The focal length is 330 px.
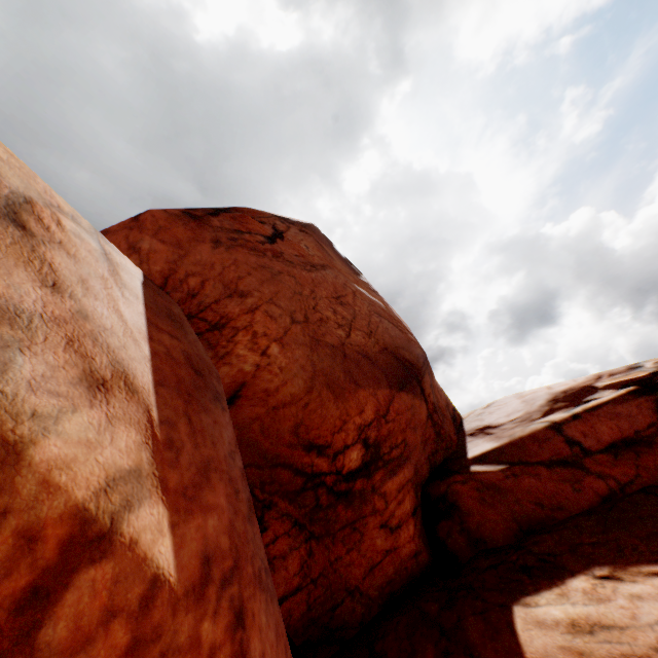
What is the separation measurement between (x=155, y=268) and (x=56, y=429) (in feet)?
20.0

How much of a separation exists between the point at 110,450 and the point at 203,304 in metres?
5.25

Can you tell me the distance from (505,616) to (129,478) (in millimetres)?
6887

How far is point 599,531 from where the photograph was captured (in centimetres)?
691

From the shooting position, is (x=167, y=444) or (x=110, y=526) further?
(x=167, y=444)

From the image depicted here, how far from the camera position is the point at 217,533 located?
2.72 meters

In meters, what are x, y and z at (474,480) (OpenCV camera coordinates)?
(3.74, 3.90, 8.46)

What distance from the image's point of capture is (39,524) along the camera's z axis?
145 cm

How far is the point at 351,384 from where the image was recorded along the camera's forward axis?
7.77 metres

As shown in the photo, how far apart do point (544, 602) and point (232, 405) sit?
661 cm

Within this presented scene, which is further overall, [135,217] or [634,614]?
[135,217]

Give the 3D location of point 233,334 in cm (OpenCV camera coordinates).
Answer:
(-196, 12, 679)

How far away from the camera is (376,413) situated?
7.75 meters

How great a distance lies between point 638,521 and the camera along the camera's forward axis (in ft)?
22.5

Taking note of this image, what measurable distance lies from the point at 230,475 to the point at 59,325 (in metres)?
2.26

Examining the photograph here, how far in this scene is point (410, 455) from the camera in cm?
846

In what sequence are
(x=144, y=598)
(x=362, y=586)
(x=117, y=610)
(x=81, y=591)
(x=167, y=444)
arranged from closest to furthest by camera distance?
(x=81, y=591) → (x=117, y=610) → (x=144, y=598) → (x=167, y=444) → (x=362, y=586)

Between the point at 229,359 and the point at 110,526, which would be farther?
the point at 229,359

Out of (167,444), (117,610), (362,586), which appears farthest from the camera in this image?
(362,586)

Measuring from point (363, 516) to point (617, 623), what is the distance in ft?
14.1

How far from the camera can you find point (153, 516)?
6.81 ft

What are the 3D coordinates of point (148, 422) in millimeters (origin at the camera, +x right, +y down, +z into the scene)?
(-1359, 701, 2479)

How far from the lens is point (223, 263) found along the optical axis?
7492 mm
